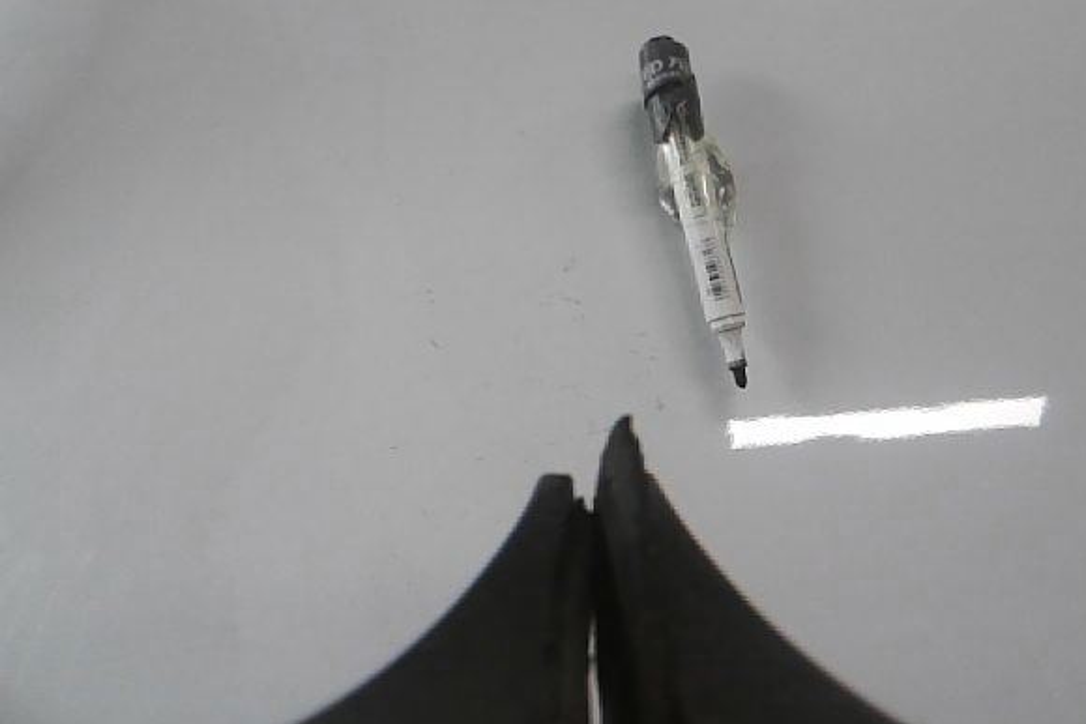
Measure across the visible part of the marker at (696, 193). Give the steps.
Physical span ≈ 12.0 cm
Edges: (672, 40), (723, 354)
Span in the image = √((723 - 672)² + (354 - 40)²) = 318 px
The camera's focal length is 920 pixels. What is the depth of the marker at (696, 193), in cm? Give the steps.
Depth = focal length × physical span / span in the image = 920 × 12.0 / 318 = 34.7 cm
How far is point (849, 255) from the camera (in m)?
0.358
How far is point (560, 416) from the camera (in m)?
0.354
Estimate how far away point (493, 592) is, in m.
0.088
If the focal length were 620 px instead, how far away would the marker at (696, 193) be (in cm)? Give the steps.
Depth = focal length × physical span / span in the image = 620 × 12.0 / 318 = 23.4 cm
